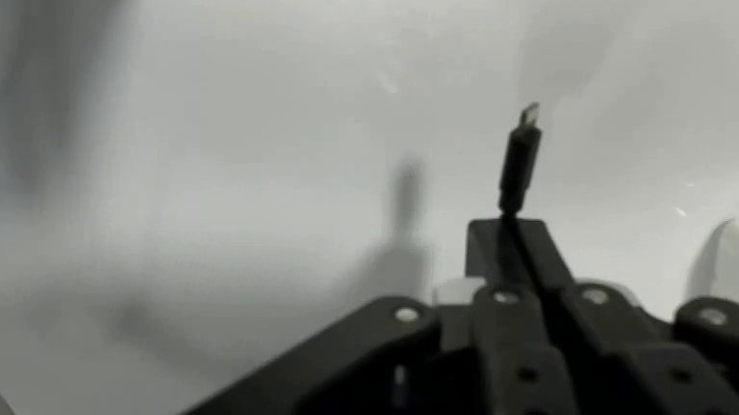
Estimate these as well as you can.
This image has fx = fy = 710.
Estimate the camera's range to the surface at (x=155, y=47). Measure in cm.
18.5 centimetres
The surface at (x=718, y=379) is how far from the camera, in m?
0.097 metres
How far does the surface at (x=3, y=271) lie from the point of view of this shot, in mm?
203 millimetres
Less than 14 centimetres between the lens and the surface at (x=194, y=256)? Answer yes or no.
no
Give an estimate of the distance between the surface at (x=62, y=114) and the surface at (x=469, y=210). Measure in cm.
12.1 centimetres
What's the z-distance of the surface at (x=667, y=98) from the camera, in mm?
220 millimetres
